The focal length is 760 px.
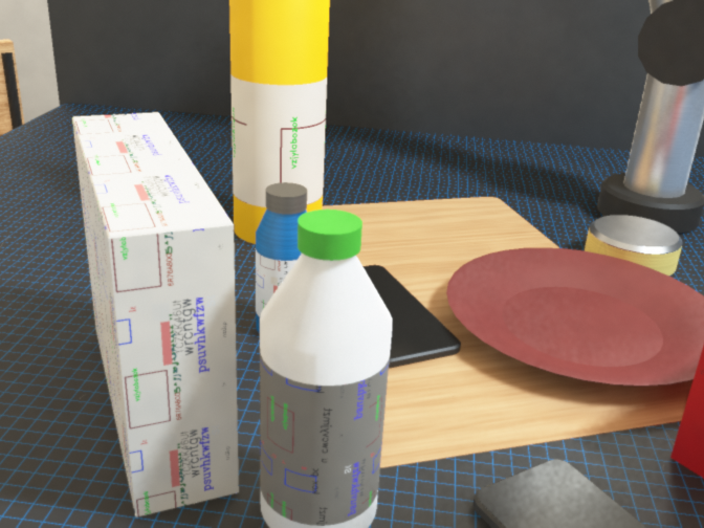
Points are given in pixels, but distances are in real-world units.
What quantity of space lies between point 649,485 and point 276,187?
1.033ft

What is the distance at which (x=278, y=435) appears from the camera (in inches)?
14.77

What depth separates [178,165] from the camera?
1.405 feet

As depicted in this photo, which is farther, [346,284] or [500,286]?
[500,286]

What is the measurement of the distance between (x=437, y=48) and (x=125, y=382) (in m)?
0.811

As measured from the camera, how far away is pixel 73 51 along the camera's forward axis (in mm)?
1130

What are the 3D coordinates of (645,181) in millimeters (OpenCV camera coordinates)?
(313, -88, 807)

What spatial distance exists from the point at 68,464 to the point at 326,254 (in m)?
0.221

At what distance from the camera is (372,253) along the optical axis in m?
0.727

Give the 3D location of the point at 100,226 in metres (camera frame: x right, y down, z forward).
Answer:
(-0.126, -0.019, 0.380)

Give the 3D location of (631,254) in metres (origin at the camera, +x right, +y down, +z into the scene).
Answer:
(0.253, -0.009, 0.689)

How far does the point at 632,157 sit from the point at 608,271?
0.644ft

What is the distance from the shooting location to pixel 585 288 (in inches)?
26.45

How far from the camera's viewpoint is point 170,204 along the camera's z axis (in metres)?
0.374

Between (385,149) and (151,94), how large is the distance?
1.239 feet

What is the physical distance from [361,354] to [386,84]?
800 millimetres

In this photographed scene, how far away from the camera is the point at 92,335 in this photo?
57.1 centimetres

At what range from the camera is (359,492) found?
0.391 metres

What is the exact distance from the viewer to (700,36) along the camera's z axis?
721mm
